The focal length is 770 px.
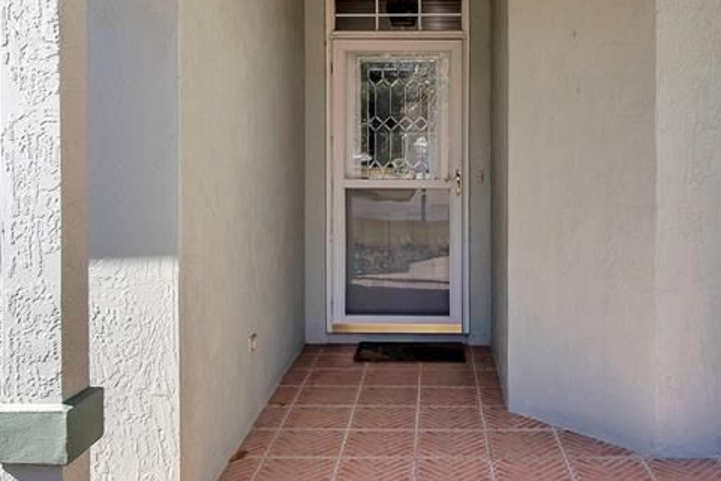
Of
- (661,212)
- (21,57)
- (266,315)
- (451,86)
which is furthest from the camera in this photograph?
(451,86)

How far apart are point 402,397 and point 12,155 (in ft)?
10.9

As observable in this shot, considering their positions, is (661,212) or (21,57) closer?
(21,57)

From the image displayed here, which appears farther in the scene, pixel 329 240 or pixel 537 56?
pixel 329 240

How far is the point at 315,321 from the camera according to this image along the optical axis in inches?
268

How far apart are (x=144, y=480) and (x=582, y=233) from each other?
2712mm

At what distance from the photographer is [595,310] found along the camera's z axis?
178 inches

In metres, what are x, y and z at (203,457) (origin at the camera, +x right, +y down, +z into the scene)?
(-0.74, 1.04, 3.91)

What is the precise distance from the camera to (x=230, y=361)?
4.34 m

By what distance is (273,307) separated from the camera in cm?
546

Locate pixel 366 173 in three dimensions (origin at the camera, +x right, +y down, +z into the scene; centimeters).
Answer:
(7, -60, 673)

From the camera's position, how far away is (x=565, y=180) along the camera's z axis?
15.1 feet

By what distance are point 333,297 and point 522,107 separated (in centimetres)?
277

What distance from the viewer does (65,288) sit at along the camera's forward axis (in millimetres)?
2720

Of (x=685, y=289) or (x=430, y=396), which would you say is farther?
(x=430, y=396)

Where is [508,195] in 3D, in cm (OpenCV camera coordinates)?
(97, -30, 490)

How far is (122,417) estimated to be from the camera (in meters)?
3.61

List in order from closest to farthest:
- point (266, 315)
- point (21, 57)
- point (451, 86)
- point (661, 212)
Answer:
point (21, 57)
point (661, 212)
point (266, 315)
point (451, 86)

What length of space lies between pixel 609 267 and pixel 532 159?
845mm

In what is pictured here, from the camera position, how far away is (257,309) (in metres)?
4.95

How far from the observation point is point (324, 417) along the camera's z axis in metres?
5.03

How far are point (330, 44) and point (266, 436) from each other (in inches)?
134

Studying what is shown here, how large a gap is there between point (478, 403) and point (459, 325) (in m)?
1.61
